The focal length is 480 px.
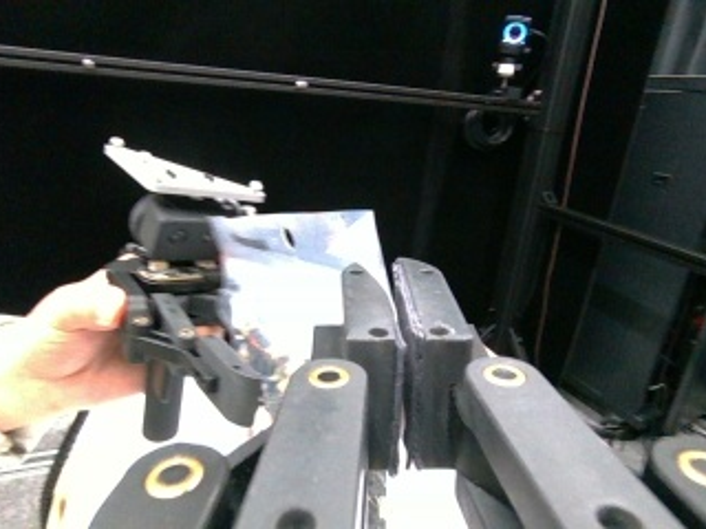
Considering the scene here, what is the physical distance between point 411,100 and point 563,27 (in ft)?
1.563

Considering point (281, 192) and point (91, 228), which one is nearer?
point (91, 228)

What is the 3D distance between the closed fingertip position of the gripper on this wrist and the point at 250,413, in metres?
0.107

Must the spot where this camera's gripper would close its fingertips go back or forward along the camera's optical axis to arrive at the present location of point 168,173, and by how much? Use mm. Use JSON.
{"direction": "forward", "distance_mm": 142}

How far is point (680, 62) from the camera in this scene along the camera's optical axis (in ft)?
6.523

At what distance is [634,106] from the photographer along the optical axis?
130.7cm

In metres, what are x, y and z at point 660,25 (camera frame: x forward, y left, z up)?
(1.229, -0.789, 0.614)

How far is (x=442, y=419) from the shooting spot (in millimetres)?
80

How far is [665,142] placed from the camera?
1.383 metres

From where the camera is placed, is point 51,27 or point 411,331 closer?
point 411,331

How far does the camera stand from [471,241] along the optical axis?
1624 millimetres

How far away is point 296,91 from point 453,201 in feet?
2.086

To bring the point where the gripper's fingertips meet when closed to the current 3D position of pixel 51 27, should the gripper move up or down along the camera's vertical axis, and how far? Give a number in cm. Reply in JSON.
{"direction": "up", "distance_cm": 48.3}

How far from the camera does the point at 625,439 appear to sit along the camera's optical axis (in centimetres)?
161.0

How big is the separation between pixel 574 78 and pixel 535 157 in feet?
0.790

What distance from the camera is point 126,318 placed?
0.223 meters

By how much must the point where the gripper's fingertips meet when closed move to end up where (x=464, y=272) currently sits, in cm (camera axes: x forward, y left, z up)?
(154.7, -37.6, -2.0)

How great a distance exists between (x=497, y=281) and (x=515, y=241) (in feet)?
0.547

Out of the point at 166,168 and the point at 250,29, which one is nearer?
the point at 166,168

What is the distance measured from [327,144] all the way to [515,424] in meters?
1.279

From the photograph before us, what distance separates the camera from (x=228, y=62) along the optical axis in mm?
1109

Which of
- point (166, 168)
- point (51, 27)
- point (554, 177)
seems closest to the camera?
point (166, 168)

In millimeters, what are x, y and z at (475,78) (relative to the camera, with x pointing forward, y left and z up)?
(1396, -356, 543)

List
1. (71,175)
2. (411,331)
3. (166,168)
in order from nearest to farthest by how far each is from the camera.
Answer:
(411,331), (166,168), (71,175)

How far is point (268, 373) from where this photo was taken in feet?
0.650

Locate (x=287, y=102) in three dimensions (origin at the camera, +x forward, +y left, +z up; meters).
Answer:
(1.203, 0.164, 0.408)

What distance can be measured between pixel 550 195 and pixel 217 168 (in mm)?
1009
